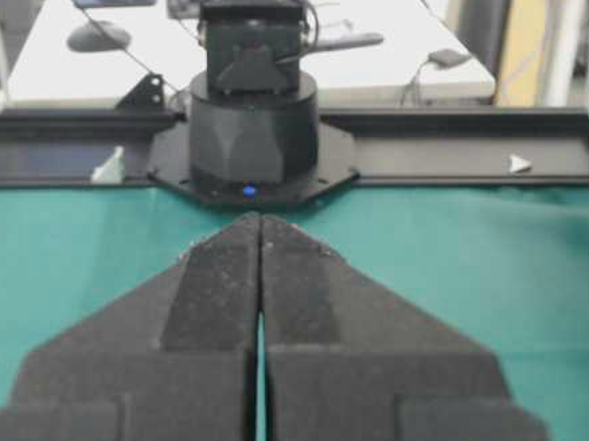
the point at [70, 32] depth value - 1247 millimeters
distance camera to the point at [429, 32] - 1340 millimeters
the point at [57, 16] behind the point at [86, 299] (depth) - 662 millimeters
the point at [375, 398] observed depth - 85 millimeters
the point at [316, 151] distance from viewpoint - 822 millimeters
